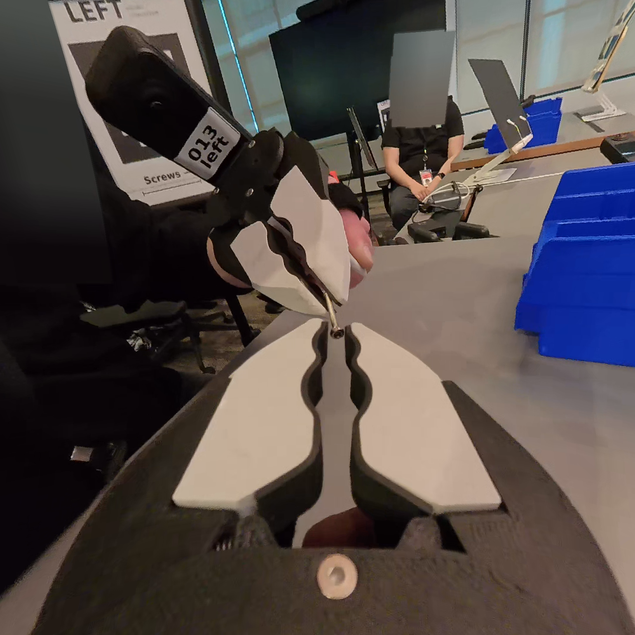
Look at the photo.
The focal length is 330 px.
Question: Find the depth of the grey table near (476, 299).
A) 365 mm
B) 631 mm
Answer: A

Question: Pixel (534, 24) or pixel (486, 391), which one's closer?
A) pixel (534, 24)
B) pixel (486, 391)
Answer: B

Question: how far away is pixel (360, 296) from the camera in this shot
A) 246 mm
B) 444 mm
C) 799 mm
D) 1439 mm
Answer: B

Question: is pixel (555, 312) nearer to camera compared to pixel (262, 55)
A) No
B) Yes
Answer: B

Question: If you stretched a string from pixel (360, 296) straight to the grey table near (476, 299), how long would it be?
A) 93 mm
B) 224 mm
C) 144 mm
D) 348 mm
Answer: C

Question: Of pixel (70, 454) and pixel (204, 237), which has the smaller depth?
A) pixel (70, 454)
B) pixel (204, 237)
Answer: A

